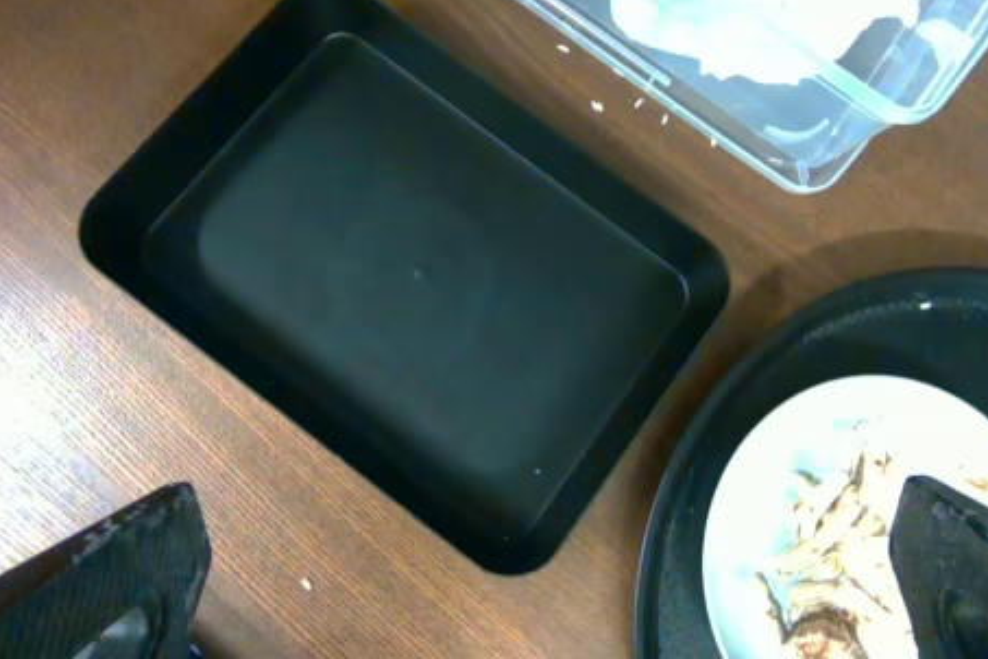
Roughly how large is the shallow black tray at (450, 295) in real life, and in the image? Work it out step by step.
True size ~ 27.8 cm
Edge pixels: (188, 99), (633, 432)
Size in the image = sqrt((633 - 188)**2 + (432 - 99)**2) = 556 px
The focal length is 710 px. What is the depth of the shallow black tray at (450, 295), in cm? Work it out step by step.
Distance from the camera = focal length * true size / size in the image = 710 * 27.8 / 556 = 35.5 cm
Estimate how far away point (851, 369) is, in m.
0.383
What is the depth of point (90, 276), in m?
0.361
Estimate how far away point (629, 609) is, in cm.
35.0
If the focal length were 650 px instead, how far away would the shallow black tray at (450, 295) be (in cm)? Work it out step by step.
Distance from the camera = focal length * true size / size in the image = 650 * 27.8 / 556 = 32.5 cm
